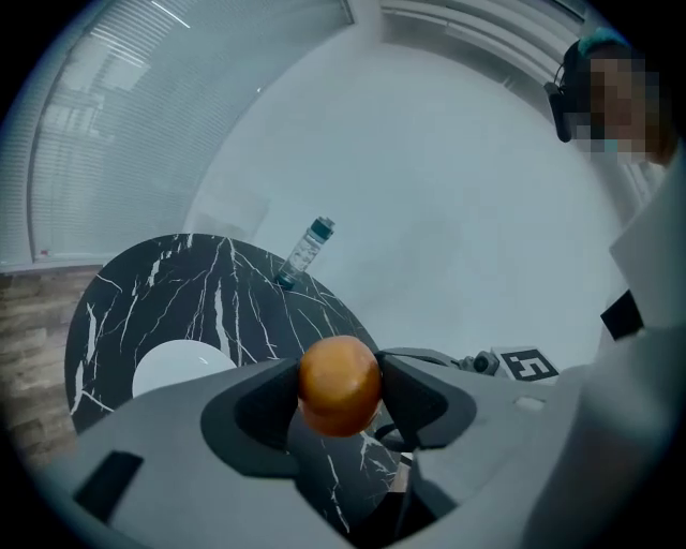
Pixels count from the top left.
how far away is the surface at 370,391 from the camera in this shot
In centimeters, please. 9.6 cm
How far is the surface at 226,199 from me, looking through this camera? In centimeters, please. 86.3 cm
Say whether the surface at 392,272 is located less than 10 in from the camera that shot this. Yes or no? no
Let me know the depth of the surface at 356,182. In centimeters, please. 79.0 cm
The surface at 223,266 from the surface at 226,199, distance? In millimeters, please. 786 mm
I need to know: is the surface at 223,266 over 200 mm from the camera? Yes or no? yes
